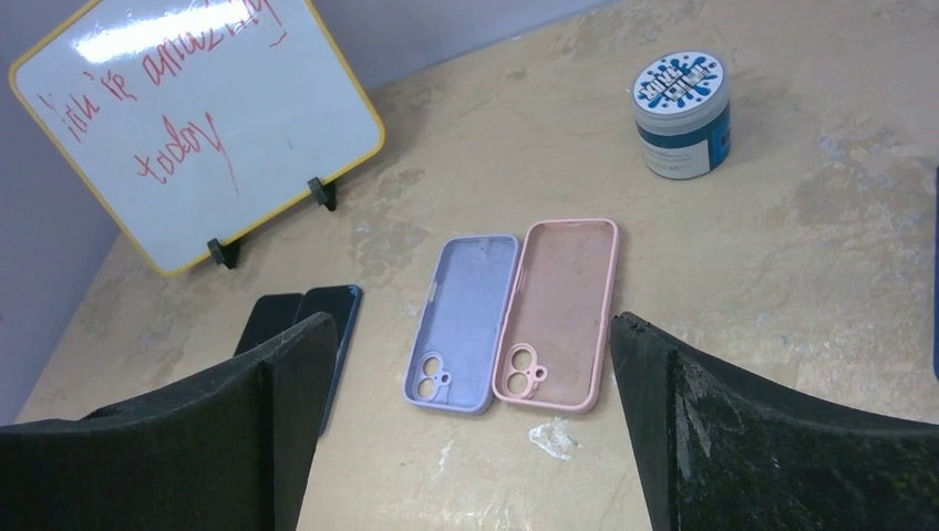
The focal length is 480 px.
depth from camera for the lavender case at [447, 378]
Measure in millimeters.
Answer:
Depth: 372 millimeters.
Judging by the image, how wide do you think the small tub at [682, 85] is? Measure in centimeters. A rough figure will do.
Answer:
I'd estimate 6 centimeters.
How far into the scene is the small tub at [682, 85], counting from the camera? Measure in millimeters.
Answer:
Roughly 327 millimeters from the viewpoint.
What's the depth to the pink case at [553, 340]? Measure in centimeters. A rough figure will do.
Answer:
That's 35 centimeters.
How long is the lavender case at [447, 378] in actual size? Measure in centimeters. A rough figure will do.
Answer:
It comes to about 15 centimeters.
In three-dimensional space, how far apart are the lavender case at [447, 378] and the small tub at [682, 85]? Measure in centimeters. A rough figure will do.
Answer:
I get 27 centimeters.
